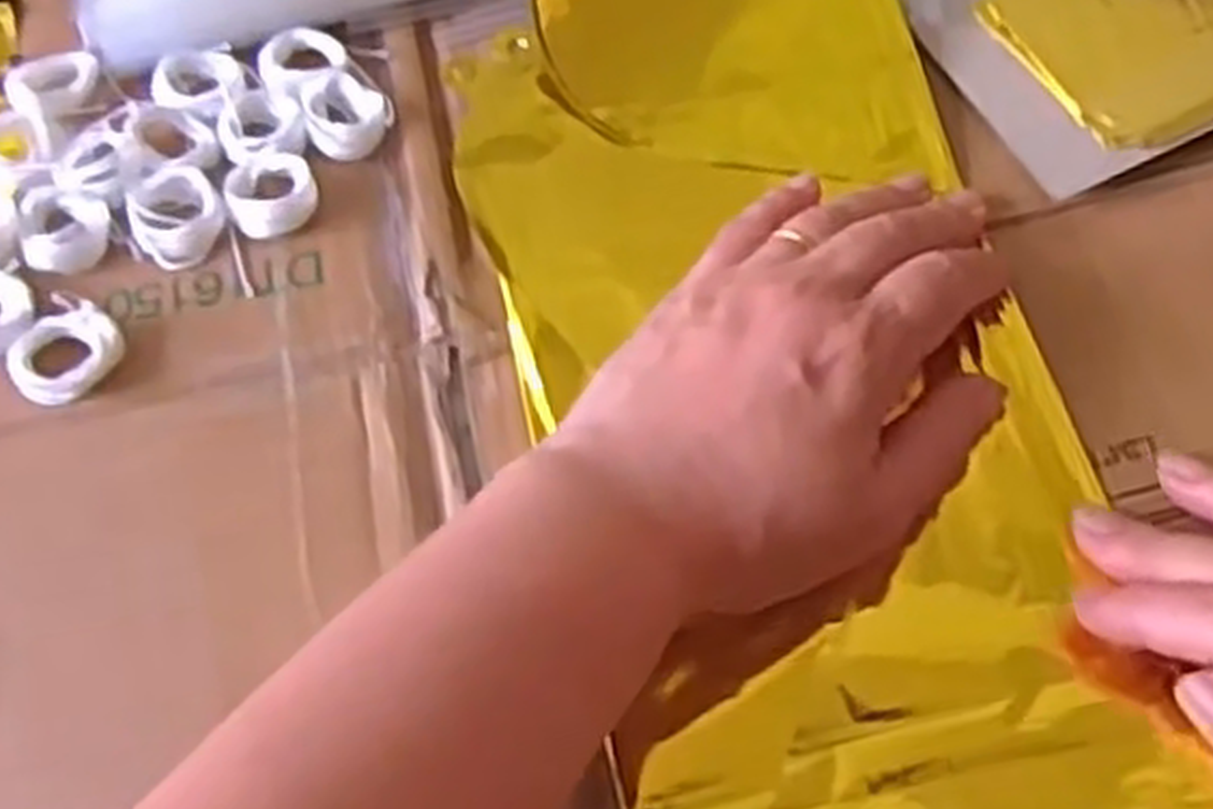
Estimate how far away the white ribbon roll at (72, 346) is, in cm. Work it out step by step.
Edges: (20, 395), (108, 313)
True span ≈ 3.4 cm
Span in pixels = √((108 - 20)² + (395 - 313)²) = 120 px
Focal length ≈ 1390 px
Depth = focal length × true span / span in pixels = 1390 × 3.4 / 120 = 39.4 cm
